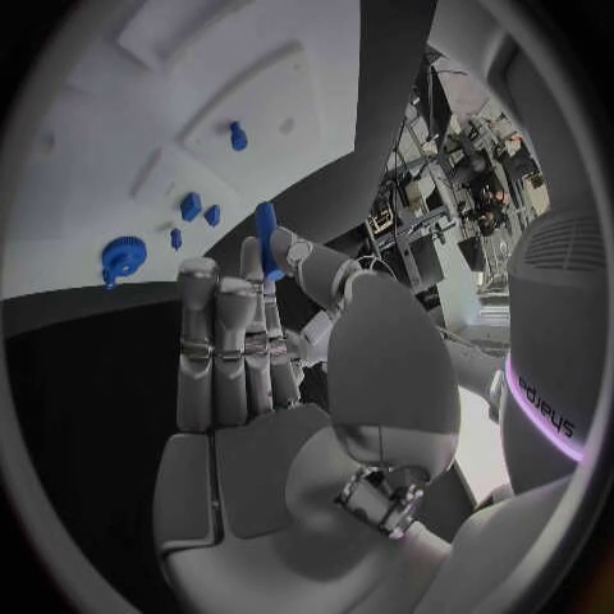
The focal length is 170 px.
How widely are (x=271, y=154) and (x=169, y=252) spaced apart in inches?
7.67

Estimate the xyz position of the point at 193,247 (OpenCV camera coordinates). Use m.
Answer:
(-0.185, -0.080, 0.249)

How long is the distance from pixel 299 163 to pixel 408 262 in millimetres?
1214

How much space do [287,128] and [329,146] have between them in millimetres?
77

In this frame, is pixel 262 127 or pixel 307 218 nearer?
pixel 262 127

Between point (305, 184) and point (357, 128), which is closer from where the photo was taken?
point (357, 128)

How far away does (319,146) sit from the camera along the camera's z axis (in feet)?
0.60

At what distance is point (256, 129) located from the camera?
123mm

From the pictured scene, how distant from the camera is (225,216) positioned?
8.95 inches

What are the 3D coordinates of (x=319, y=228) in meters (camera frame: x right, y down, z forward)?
(0.048, -0.188, 0.492)

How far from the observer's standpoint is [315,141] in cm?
17.1

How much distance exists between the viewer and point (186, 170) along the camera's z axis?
4.81 inches

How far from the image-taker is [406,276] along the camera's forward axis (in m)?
1.16

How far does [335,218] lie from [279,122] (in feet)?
1.21

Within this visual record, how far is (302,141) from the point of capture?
0.536 feet

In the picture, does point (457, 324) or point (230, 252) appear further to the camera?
point (457, 324)

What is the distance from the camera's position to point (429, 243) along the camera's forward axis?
120.9cm
